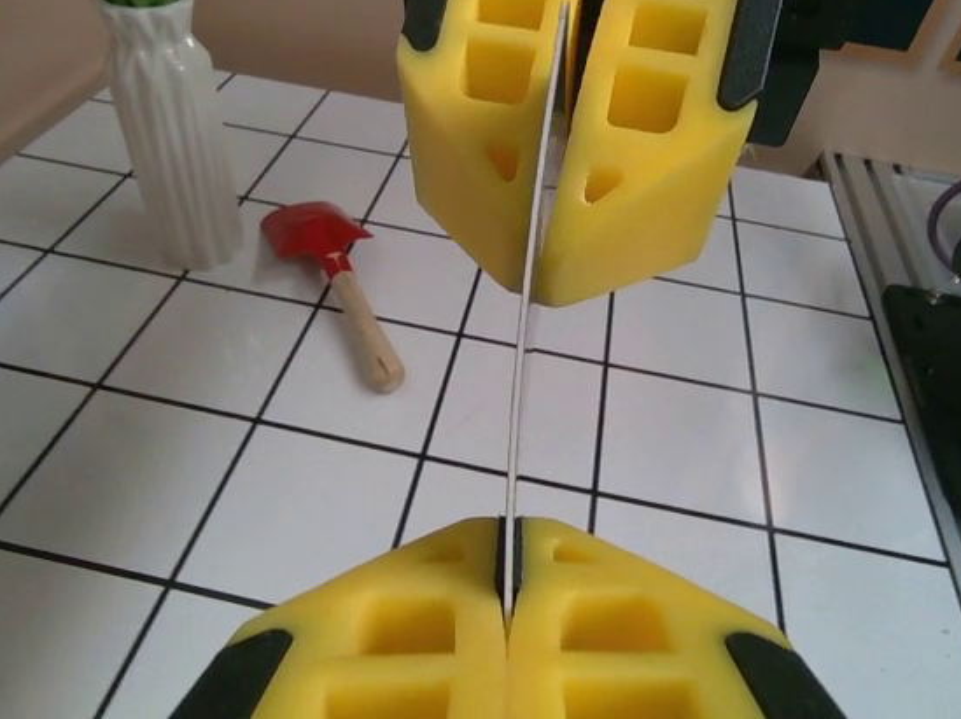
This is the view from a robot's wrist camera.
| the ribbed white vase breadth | 5.8 centimeters. |
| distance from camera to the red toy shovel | 49.8 centimeters. |
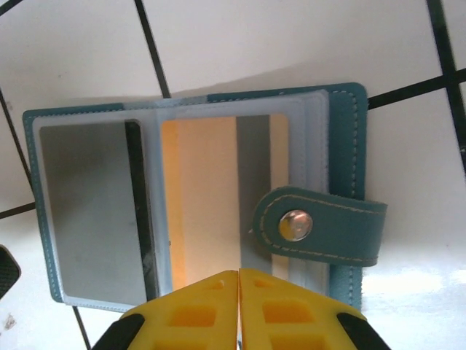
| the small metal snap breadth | 1.1 centimeters. |
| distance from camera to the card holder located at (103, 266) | 14.0 centimeters. |
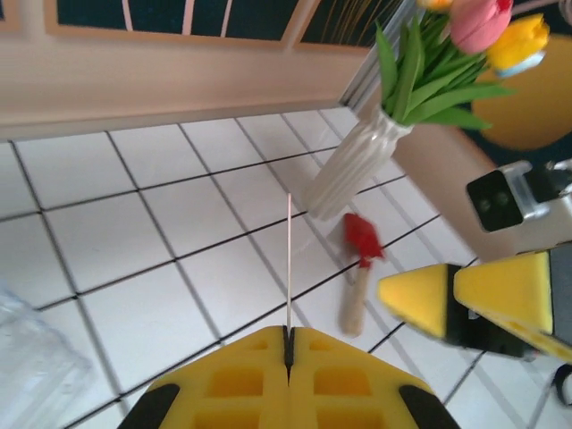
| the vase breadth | 5.8 centimeters. |
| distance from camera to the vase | 41.4 centimeters. |
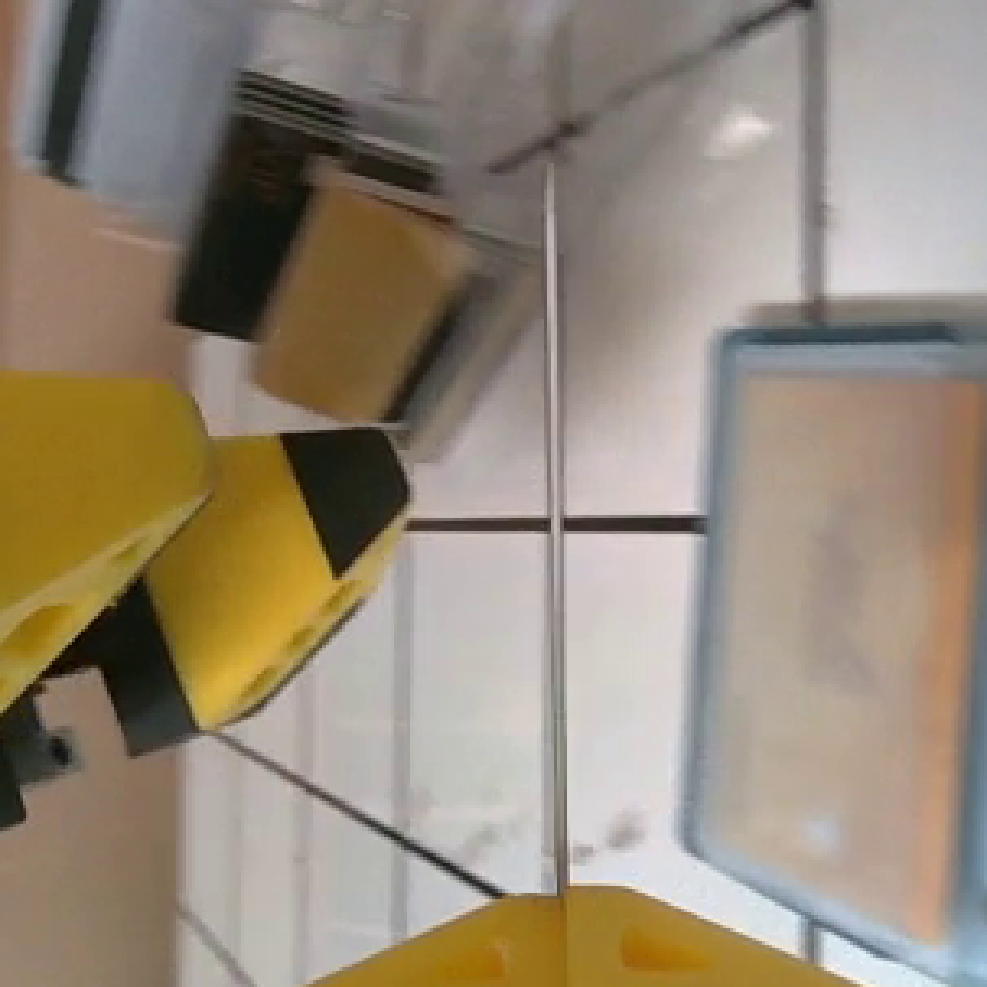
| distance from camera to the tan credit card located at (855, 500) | 20.9 centimeters. |
